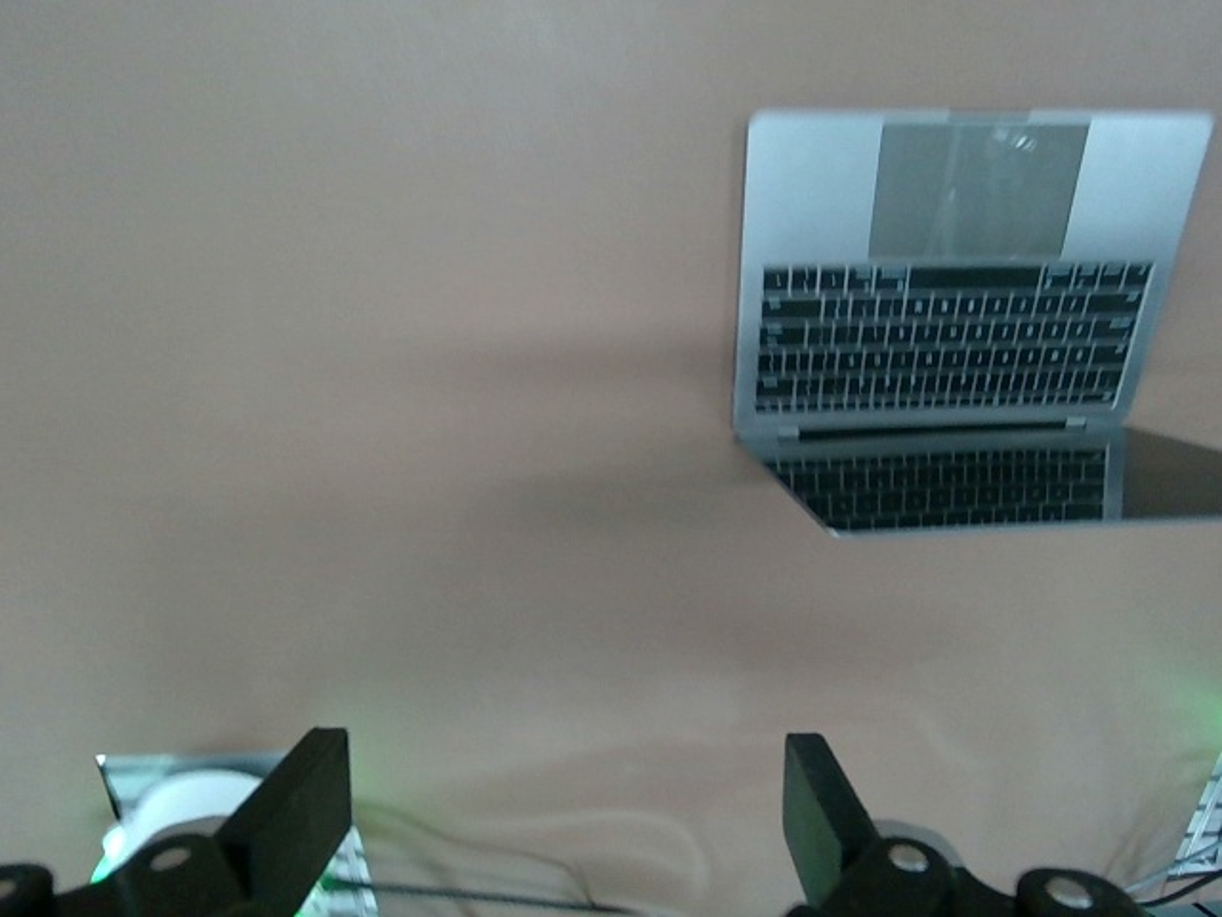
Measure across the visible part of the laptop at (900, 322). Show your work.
Actual span ~ 30.6 cm
Endpoints: (739, 322), (1156, 322)
Apparent span = 1156 - 739 = 417 px
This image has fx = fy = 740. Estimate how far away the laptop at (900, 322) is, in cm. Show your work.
Depth = focal length * actual span / apparent span = 740 * 30.6 / 417 = 54.3 cm
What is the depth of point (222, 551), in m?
0.540
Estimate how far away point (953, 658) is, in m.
0.638
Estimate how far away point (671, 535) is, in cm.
56.6
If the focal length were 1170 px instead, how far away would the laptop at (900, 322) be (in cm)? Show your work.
Depth = focal length * actual span / apparent span = 1170 * 30.6 / 417 = 85.9 cm
